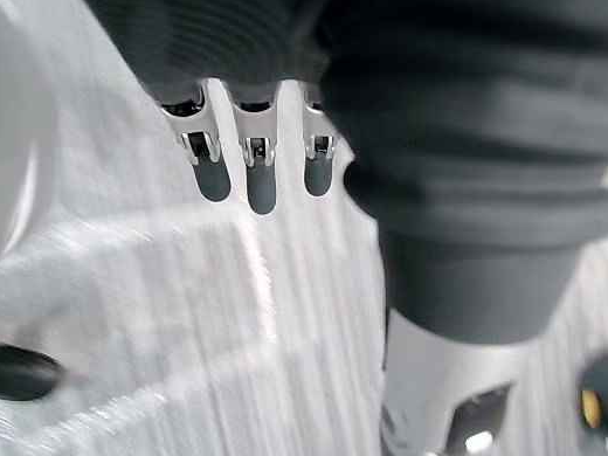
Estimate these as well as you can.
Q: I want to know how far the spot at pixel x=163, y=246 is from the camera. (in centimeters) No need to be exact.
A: 55 centimeters
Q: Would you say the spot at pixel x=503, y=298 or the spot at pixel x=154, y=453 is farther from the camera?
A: The spot at pixel x=154, y=453
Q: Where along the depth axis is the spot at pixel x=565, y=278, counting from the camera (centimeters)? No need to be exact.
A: 7 centimeters
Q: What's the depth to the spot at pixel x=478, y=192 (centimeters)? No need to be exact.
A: 6 centimeters
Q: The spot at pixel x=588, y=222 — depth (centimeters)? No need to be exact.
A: 6 centimeters
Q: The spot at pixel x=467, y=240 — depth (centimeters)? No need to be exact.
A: 6 centimeters
